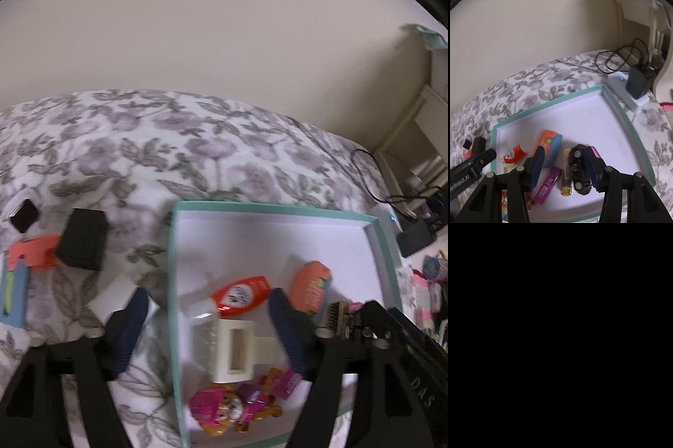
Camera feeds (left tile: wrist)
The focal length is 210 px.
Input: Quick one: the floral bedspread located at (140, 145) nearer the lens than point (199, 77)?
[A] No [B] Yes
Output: B
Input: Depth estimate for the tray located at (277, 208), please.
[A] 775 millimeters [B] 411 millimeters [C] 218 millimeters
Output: C
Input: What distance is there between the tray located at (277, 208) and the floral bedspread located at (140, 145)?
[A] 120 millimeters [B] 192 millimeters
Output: B
